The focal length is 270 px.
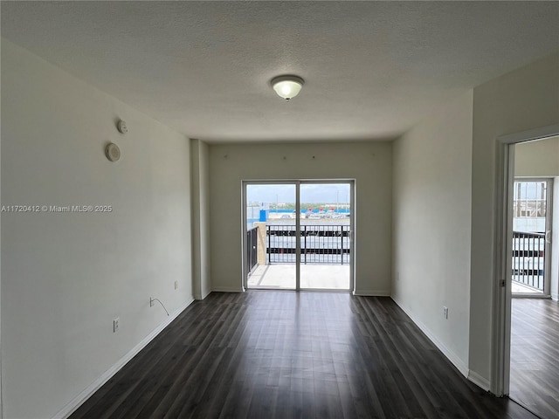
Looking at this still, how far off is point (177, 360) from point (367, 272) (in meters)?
3.08

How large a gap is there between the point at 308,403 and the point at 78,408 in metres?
1.73

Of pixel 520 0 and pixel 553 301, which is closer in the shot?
pixel 520 0

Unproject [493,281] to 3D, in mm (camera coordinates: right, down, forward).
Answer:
(1700, 574, 2135)

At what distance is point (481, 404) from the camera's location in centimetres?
202

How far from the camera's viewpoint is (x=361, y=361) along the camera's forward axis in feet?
8.41

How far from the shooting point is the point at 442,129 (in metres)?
2.74

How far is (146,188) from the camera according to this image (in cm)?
297

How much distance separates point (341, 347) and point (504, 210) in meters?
1.94

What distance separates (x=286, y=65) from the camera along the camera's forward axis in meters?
1.85

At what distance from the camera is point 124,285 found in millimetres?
2596

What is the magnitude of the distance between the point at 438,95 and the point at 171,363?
3517 mm

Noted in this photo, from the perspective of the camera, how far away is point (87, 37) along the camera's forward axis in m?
1.54

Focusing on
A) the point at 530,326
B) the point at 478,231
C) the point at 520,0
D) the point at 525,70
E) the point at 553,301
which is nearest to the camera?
the point at 520,0

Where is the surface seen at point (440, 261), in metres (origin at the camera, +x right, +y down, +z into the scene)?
(1.69, 0.54, 2.80)

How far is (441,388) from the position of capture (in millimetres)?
2195

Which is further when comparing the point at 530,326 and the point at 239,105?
the point at 530,326

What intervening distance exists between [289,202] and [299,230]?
20.3 inches

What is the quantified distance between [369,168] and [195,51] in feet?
11.1

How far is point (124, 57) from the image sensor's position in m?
1.75

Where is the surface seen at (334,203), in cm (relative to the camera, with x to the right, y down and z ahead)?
(94, -10, 464)

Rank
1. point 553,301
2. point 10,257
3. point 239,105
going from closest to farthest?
1. point 10,257
2. point 239,105
3. point 553,301

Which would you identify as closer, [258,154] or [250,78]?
[250,78]
